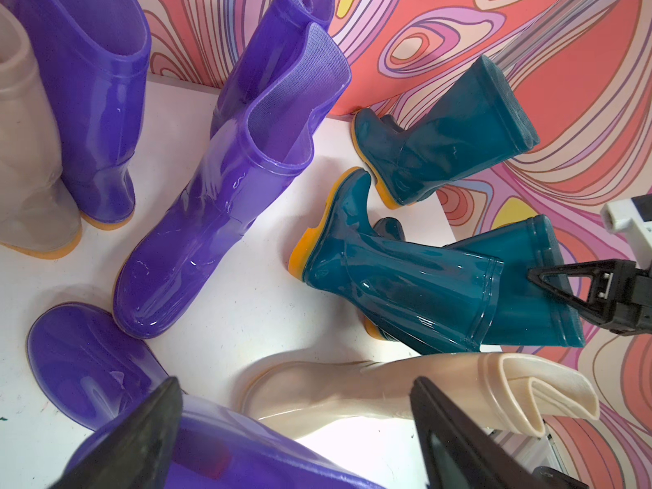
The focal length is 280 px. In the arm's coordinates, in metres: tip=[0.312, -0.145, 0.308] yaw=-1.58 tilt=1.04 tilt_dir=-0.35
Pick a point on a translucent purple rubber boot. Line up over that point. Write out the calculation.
Translucent purple rubber boot: pixel (273, 46)
Where the gripper would land: (170, 391)
Error right in the picture ≈ 0.007 m
Error up in the picture ≈ 0.280 m
Picture right, in the arm's axes = (cos(yaw), sin(yaw)) = (cos(-1.58), sin(-1.58)) = (-0.009, -1.000)
Picture up, in the arm's axes = (-sin(yaw), cos(yaw)) = (1.000, -0.009)
Move = error right × picture right + error up × picture up = 0.007 × (-0.009, -1.000) + 0.280 × (1.000, -0.009) = (0.280, -0.010) m
Goal = tip + move = (0.312, -0.145) + (0.280, -0.010) = (0.592, -0.155) m
Length of the move = √(0.280² + (-0.010)²) = 0.280 m
Lined up to begin with (within 0.02 m)? 0.280 ≥ 0.02, so no
